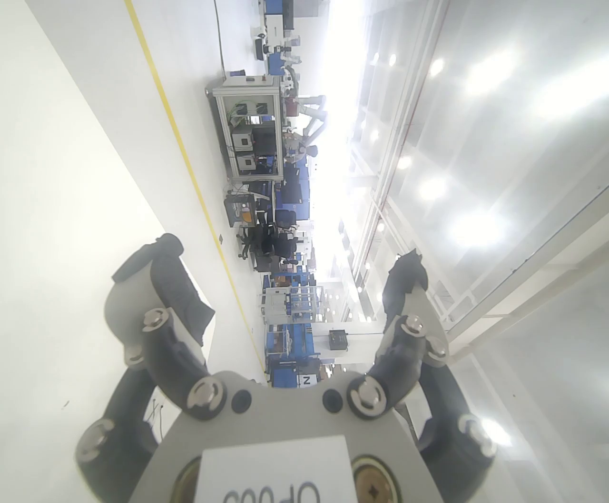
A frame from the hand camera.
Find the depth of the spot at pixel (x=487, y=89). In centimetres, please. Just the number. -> 355.4
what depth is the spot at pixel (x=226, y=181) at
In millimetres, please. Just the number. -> 3329
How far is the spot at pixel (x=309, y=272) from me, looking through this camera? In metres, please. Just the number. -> 6.716
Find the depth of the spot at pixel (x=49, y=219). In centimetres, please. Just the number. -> 29.7
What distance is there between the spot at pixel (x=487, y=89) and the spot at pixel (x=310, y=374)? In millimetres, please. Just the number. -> 7296
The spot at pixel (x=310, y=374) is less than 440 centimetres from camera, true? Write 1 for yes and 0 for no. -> 0
